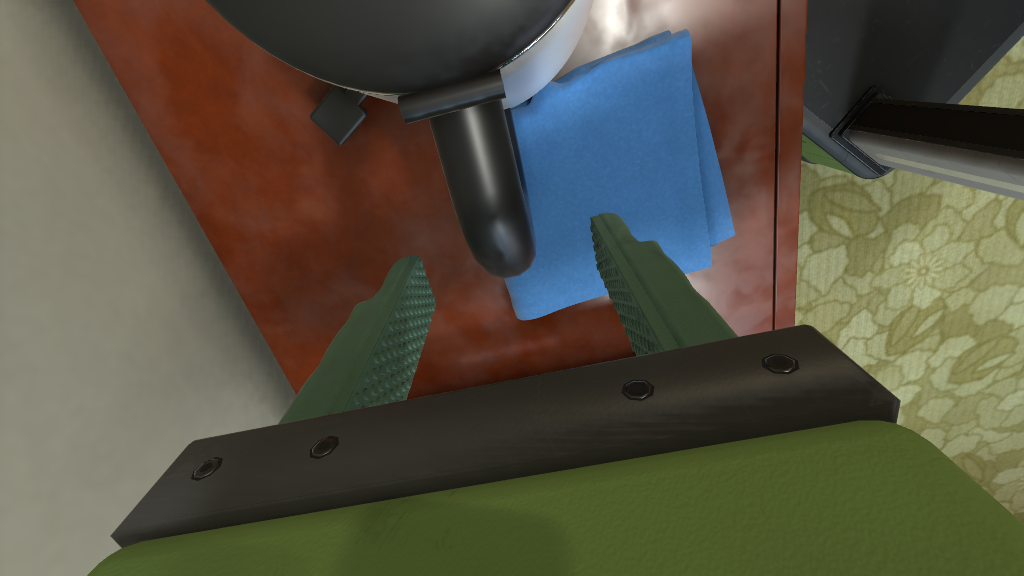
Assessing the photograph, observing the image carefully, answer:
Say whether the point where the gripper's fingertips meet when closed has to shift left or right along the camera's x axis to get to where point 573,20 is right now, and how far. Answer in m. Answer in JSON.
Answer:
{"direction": "right", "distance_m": 0.021}

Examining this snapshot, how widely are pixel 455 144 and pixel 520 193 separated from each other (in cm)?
2.6

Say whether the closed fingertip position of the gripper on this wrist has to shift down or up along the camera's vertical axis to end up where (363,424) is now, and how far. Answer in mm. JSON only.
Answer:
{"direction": "down", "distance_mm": 33}

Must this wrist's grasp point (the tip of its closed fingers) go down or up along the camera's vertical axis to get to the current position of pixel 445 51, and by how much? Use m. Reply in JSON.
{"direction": "up", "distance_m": 0.048}

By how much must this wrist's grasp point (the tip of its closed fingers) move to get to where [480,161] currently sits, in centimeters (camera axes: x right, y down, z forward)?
(-0.9, -2.8, -5.0)

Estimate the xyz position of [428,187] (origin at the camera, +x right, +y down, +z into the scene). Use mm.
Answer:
(-62, -74, 332)

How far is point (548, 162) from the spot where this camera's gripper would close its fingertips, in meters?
0.14

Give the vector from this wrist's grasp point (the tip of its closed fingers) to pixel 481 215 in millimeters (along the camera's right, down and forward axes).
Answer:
(-9, -12, -43)

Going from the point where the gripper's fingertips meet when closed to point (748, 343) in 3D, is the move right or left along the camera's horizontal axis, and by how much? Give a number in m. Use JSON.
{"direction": "right", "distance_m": 0.038}

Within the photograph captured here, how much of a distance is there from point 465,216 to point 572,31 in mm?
86

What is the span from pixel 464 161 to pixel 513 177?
0.02m

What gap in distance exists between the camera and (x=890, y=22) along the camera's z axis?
0.75 meters

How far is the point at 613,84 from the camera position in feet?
0.93

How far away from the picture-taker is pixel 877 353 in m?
1.36

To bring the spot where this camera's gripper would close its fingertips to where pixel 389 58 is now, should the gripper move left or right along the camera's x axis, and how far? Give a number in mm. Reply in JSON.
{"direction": "left", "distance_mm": 30}

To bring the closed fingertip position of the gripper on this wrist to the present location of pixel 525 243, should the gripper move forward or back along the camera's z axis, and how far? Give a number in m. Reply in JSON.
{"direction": "back", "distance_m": 0.029}

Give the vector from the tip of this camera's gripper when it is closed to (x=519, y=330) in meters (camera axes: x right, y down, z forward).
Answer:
(0.007, 0.047, 0.201)

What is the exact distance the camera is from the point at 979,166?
0.59 metres

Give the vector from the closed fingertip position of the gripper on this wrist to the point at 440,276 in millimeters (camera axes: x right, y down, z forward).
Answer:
(-57, 1, 179)

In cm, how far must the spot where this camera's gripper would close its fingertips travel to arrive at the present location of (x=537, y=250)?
14.9
